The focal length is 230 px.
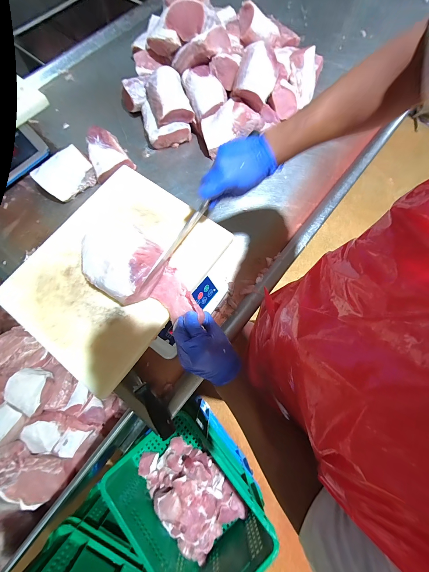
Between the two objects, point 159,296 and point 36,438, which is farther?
point 36,438

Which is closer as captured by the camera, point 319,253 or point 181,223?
point 181,223

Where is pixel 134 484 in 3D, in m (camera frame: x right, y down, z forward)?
(-0.324, 0.805, 0.923)

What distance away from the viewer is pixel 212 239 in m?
0.471

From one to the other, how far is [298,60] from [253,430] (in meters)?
1.016

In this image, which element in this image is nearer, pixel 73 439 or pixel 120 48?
pixel 73 439

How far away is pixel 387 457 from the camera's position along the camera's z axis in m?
0.128

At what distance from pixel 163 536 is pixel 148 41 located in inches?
67.11

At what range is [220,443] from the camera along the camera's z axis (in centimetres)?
97.8

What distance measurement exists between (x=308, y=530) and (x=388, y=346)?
273 mm

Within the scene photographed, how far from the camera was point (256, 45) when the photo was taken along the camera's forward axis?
666 millimetres

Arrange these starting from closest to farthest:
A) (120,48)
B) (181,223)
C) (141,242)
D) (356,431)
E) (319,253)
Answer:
(356,431) < (141,242) < (181,223) < (120,48) < (319,253)

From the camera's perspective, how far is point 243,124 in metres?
0.695

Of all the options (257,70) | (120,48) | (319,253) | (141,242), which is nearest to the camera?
(141,242)

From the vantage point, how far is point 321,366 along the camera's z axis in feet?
0.628

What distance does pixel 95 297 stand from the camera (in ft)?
1.418

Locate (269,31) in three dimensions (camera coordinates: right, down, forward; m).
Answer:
(0.181, -0.831, 0.743)

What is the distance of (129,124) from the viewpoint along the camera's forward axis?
825 mm

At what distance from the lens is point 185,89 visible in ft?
2.393

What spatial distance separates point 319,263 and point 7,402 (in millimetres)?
1071

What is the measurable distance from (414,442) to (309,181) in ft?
2.479

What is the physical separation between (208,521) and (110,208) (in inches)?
46.16

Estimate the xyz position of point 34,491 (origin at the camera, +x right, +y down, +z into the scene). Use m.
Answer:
(-0.564, 0.644, 0.714)
